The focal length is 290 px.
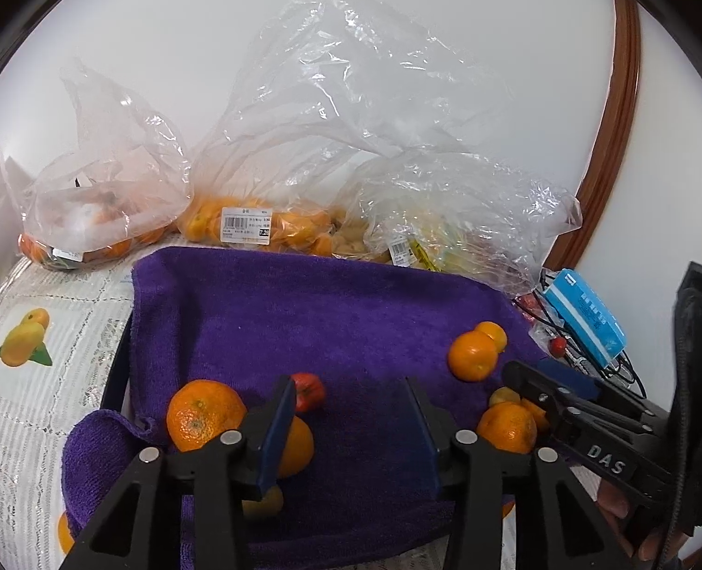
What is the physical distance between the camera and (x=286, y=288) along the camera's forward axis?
0.229 m

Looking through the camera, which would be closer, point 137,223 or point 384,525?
point 384,525

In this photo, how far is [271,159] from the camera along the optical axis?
0.216 m

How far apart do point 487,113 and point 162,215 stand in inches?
18.16

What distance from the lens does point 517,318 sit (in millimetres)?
259

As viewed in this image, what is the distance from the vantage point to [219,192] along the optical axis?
0.234 meters

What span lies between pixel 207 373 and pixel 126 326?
0.059 metres

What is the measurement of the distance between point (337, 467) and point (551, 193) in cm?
23.0

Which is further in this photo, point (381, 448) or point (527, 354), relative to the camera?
point (527, 354)

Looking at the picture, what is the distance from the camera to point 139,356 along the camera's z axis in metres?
0.125

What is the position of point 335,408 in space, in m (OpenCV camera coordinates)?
(-0.009, 0.075, 0.161)

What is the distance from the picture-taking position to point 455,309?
0.936 feet

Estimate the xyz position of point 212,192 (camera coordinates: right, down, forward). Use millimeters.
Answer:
(-121, -85, 222)

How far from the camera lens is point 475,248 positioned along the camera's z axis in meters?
0.279

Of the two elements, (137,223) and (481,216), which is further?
(481,216)

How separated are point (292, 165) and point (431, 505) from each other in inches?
10.14

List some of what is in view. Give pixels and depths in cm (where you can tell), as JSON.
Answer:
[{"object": "small red fruit", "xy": [309, 392], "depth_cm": 14.8}, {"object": "purple towel", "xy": [353, 314], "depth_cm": 24.1}, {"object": "patterned tablecloth", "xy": [38, 396]}]

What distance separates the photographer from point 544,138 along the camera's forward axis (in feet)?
1.297
